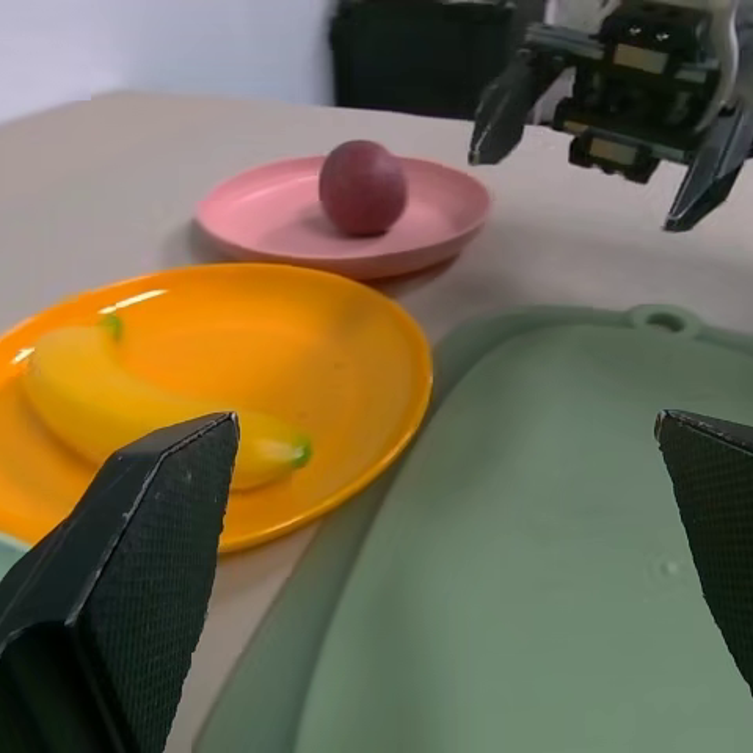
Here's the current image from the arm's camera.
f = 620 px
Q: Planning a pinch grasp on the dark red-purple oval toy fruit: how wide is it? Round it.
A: Around 6 cm
